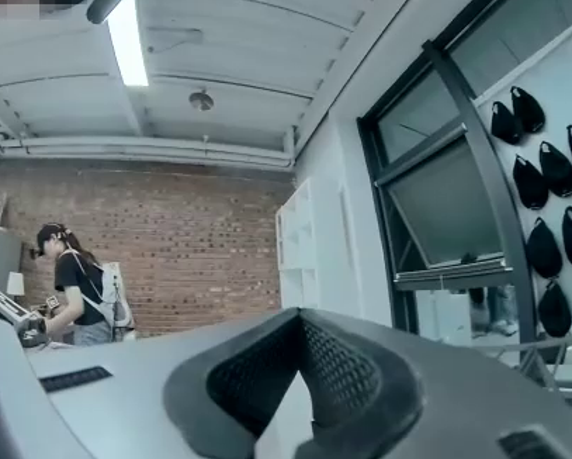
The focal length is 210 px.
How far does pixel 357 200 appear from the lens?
1631 mm

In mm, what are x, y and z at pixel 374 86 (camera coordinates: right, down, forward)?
(745, -1198, 1462)

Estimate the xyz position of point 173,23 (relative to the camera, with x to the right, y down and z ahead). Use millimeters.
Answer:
(-886, -1504, 1058)

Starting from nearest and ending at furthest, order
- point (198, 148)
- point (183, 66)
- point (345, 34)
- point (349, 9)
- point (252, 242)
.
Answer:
point (349, 9) < point (345, 34) < point (183, 66) < point (198, 148) < point (252, 242)

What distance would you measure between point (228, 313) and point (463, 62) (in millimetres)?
3080

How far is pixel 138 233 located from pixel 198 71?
181.4cm

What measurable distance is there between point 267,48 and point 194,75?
734 mm

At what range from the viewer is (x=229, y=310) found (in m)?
2.285

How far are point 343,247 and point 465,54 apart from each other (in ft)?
5.468

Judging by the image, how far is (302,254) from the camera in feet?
5.613

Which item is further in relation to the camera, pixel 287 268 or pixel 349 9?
pixel 287 268

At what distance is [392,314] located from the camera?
147.2cm

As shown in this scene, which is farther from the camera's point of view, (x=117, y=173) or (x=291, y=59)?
(x=117, y=173)

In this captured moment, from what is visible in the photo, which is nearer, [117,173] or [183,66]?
[183,66]

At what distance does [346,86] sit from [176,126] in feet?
6.613

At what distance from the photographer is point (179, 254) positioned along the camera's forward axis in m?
2.258

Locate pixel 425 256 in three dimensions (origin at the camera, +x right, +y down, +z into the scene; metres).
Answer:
(1.115, 0.245, 1.520)

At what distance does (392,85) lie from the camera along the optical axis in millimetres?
1425

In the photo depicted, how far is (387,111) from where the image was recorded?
167.7cm

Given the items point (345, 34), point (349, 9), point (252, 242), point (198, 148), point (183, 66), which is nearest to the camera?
point (349, 9)

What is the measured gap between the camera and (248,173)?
2687 mm

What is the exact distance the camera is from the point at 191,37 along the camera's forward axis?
1.209 meters

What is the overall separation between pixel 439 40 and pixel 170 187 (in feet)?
9.741
